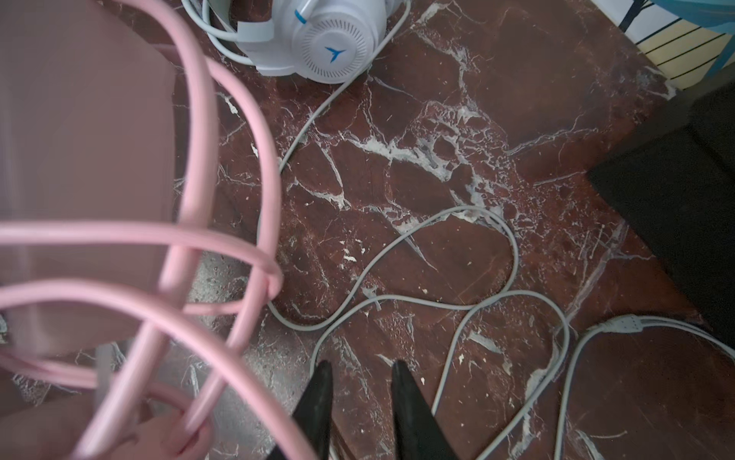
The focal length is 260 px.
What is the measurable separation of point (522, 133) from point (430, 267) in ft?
0.550

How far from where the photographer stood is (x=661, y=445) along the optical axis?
23.2cm

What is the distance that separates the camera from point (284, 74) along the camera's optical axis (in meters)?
0.258

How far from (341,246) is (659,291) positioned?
314mm

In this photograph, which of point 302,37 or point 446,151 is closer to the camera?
point 302,37

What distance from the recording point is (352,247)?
25.4 cm

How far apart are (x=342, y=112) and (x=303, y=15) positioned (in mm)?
101

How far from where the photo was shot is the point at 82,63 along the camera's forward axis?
0.250ft

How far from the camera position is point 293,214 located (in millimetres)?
258

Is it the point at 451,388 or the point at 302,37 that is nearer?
the point at 302,37

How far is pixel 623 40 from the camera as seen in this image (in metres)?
0.295

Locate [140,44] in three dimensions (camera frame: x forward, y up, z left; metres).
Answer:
(0.099, 0.065, 0.085)

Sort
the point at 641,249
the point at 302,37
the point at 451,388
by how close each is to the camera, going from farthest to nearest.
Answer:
1. the point at 641,249
2. the point at 451,388
3. the point at 302,37

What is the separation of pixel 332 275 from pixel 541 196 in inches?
8.88

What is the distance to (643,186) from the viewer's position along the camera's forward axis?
0.731 ft

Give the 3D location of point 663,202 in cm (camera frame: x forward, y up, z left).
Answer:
(21.7, 1.7, -25.5)

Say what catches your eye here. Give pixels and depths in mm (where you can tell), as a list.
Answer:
- thin grey-white cable (437, 306)
- white headphones (330, 39): 214 mm

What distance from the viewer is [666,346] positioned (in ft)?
0.804
